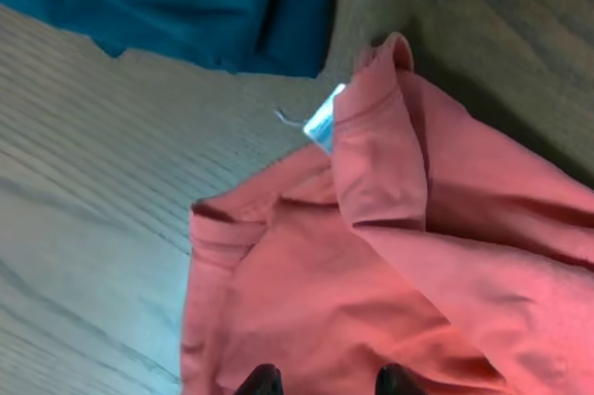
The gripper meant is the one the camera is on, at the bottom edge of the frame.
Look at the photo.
Straight-line distance, gripper fingertips to the coral-red shirt at <509, 296>? Reply in plain English.

Around 6.4 in, I'd say.

If the hand keeps moving straight where it points, how far until the fingertips are level with the small white tag at <323, 116>? Reply in plain English.

Around 6.6 in to go.

Before grasping the small white tag at <323, 116>, what lateral and vertical alignment move is needed? Reply in plain English.

Move the gripper 0.1 in left and 0.8 in up.

